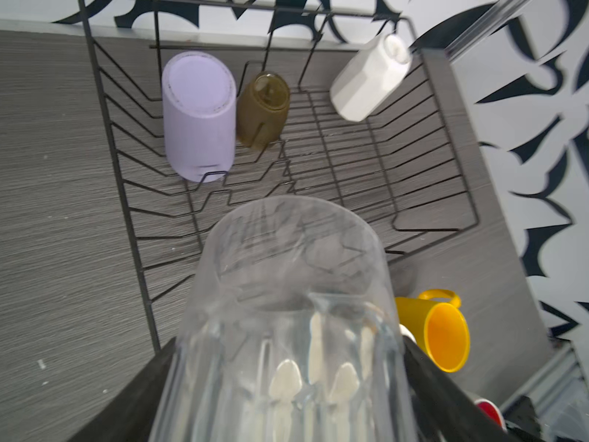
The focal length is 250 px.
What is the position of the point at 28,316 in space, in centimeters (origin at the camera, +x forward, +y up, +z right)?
(25.7, -9.5, -28.3)

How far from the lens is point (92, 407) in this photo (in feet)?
0.875

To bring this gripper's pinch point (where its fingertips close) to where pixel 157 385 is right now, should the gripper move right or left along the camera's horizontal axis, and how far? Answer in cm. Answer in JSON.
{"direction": "left", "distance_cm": 3.8}

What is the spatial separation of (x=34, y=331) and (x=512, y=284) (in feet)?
2.711

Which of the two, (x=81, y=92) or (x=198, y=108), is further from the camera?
(x=81, y=92)

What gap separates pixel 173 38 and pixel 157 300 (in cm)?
37.4

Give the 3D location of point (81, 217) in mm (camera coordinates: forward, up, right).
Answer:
(288, 4, -257)

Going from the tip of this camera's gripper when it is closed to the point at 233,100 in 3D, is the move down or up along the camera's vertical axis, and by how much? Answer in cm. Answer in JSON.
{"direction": "up", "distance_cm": 14.9}

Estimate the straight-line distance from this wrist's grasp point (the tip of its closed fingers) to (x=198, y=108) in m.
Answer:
0.190

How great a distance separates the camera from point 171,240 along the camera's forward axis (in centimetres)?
32.2

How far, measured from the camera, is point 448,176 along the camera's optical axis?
1.813ft

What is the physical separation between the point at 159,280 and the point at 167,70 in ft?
0.745

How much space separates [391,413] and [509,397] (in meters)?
0.655

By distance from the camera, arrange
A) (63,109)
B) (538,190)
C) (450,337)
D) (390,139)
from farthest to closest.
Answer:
(538,190)
(390,139)
(450,337)
(63,109)

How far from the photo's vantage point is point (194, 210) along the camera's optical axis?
33.6cm

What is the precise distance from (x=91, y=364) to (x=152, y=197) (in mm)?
188

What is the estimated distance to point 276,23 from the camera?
1.423 feet

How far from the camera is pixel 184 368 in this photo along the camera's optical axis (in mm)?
66

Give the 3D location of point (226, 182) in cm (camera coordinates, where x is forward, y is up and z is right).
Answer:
(35.8, 5.4, -10.0)

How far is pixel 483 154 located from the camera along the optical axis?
0.618m

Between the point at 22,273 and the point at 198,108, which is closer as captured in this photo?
the point at 198,108

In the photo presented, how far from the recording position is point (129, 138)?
32.0 centimetres

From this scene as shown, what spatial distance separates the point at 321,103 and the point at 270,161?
0.155 meters

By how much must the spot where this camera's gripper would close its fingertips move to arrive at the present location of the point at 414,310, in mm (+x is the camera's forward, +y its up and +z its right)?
(267, -72, 175)

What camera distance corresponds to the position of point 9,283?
25.5cm

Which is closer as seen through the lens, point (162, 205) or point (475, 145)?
point (162, 205)

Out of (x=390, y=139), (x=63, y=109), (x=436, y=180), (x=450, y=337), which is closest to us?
(x=63, y=109)
